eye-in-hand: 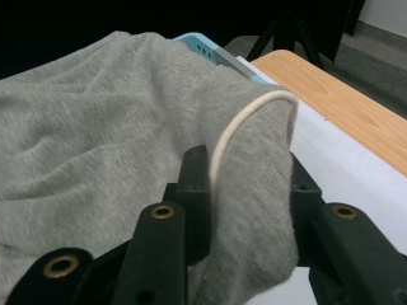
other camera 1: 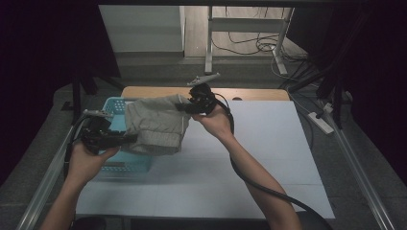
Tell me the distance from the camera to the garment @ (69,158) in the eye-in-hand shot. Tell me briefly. Approximately 17.2 centimetres.
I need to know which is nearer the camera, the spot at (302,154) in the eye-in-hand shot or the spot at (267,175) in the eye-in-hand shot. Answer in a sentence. The spot at (267,175) in the eye-in-hand shot is nearer the lens.
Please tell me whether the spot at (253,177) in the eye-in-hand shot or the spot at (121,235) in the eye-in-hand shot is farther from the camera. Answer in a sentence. It would be the spot at (121,235) in the eye-in-hand shot.
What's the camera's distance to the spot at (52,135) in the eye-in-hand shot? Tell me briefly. 17.6 centimetres.
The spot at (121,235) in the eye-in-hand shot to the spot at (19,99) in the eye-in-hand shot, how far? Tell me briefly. Looks like 11.8 centimetres.
